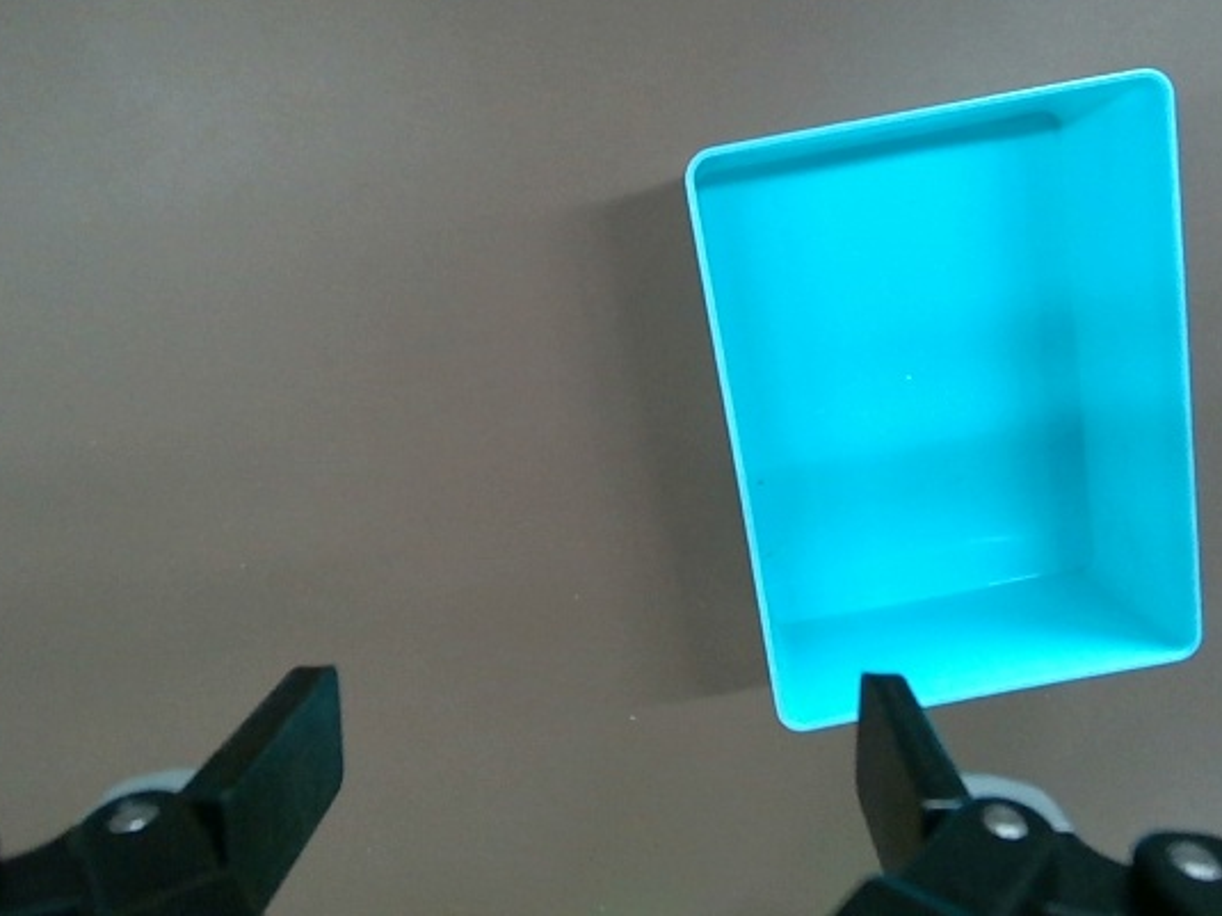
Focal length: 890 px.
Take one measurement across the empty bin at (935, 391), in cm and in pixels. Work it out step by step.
Real span ≈ 25.6 cm
Opposite edges: (731, 442), (1188, 363)
Span in pixels = √((1188 - 731)² + (442 - 363)²) = 464 px
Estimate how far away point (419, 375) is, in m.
0.542
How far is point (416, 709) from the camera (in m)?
0.588
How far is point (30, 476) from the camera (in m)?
0.547
